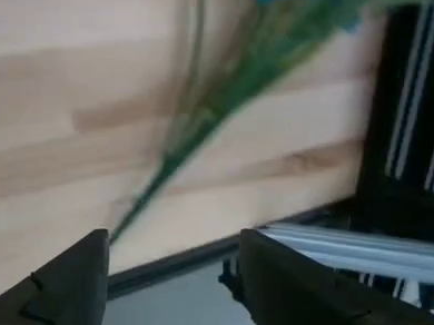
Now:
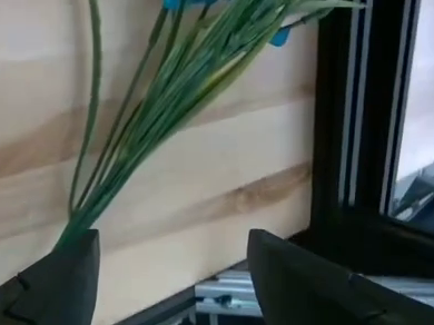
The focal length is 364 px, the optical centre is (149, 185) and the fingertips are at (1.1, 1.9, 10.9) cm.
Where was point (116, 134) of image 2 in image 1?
[204, 100]
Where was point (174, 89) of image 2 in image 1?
[257, 65]
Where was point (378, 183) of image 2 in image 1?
[426, 162]
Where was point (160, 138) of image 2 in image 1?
[240, 104]
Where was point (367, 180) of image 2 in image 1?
[416, 158]
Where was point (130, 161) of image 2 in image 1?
[214, 122]
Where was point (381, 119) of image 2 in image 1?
out of view
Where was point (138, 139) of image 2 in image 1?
[224, 105]
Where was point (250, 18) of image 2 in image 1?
[327, 13]
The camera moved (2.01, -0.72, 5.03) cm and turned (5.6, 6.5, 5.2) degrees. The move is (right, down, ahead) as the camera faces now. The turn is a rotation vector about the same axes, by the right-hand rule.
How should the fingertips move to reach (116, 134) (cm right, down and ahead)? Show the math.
In image 1: (204, 100)
Lens distortion: small
Without the rotation = (204, 100) rotated by (-5.6, -6.5, -5.2) degrees = (156, 135)
Parallax in x = 156 - 116 = 40 px
Pixels from centre = 156 - 149 = 7 px
Depth = (focal length * move right - pixels from centre * move ahead) / parallax = (364 * 2.01 - 7 * 5.03) / 40 = (731.64 - 35.21) / 40 = 696.43 / 40 = 17.4 cm
Right of the camera = (x - centre x) * depth / focal length = (116 - 149) * 17.4 / 364 = -1.6 cm
Down from the camera = (y - centre y) * depth / focal length = (134 - 185) * 17.4 / 364 = -2.4 cm
From the fingertips = (right, down, depth) - fingertips = (-1.6, -2.4, 17.4) - (1.1, 1.9, 10.9) = (-2.7, -4.3, 6.5) cm
If I closed now, would that point be between the fingertips? no
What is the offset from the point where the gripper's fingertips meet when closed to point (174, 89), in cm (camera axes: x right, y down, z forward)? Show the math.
In image 1: (257, 65)
Lens distortion: small
Without the rotation = (257, 65) rotated by (-5.6, -6.5, -5.2) degrees = (202, 99)
Parallax in x = 202 - 174 = 28 px
Pixels from centre = 202 - 149 = 53 px
Depth = (focal length * move right - pixels from centre * move ahead) / parallax = (364 * 2.01 - 53 * 5.03) / 28 = (731.64 - 266.59) / 28 = 465.05 / 28 = 16.6 cm
Right of the camera = (x - centre x) * depth / focal length = (174 - 149) * 16.6 / 364 = 1.1 cm
Down from the camera = (y - centre y) * depth / focal length = (89 - 185) * 16.6 / 364 = -4.4 cm
From the fingertips = (right, down, depth) - fingertips = (1.1, -4.4, 16.6) - (1.1, 1.9, 10.9) = (0.0, -6.3, 5.7) cm
If I closed now, would that point be between the fingertips? no
